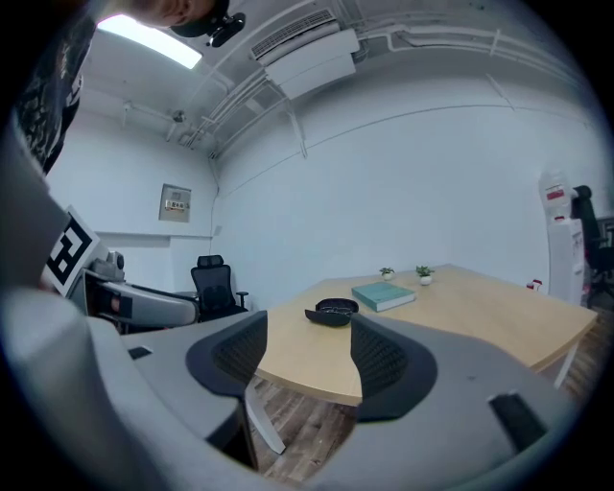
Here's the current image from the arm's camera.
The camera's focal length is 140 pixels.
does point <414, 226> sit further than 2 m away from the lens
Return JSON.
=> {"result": false}
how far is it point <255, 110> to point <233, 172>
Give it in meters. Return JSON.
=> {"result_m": 1.03}
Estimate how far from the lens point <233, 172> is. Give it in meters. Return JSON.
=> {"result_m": 2.10}
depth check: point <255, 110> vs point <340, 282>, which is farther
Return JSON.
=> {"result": "point <255, 110>"}
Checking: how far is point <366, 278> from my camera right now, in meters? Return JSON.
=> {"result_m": 1.01}
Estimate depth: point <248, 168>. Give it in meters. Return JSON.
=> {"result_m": 1.90}
